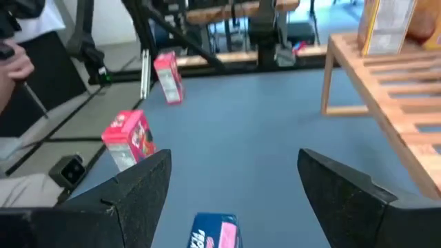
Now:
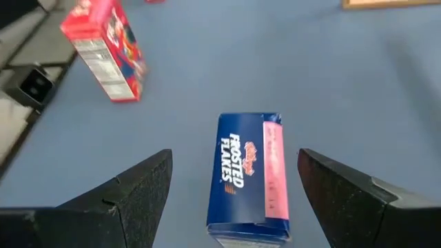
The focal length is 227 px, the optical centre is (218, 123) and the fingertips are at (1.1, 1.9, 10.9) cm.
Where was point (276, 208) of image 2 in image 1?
out of view
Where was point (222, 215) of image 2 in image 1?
out of view
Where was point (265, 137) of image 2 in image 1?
[222, 234]
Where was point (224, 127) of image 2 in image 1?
[196, 224]
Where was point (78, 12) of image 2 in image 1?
[115, 124]
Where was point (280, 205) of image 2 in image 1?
out of view
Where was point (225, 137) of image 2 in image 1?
[195, 232]
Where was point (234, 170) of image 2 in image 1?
out of view
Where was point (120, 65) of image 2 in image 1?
[138, 160]
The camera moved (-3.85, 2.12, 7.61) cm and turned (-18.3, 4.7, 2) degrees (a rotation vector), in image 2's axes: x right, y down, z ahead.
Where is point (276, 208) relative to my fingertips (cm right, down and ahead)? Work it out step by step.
In image 1: out of view, so can't triangulate
Depth ≈ 11.2 cm
Right of the camera = (x - centre x) × depth / focal length = (276 - 218) × 11.2 / 227 = 2.9 cm
Down from the camera = (y - centre y) × depth / focal length = (208 - 123) × 11.2 / 227 = 4.2 cm
From the fingertips = (right, down, depth) - fingertips = (2.9, 4.2, 11.2) - (1.1, 1.9, 10.9) = (1.8, 2.3, 0.3) cm
Between the fingers? no
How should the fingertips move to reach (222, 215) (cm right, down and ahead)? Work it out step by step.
In image 1: out of view, so can't triangulate
Depth ≈ 11.3 cm
Right of the camera = (x - centre x) × depth / focal length = (222 - 218) × 11.3 / 227 = 0.2 cm
Down from the camera = (y - centre y) × depth / focal length = (215 - 123) × 11.3 / 227 = 4.6 cm
From the fingertips = (right, down, depth) - fingertips = (0.2, 4.6, 11.3) - (1.1, 1.9, 10.9) = (-0.9, 2.7, 0.4) cm
Between the fingers? no
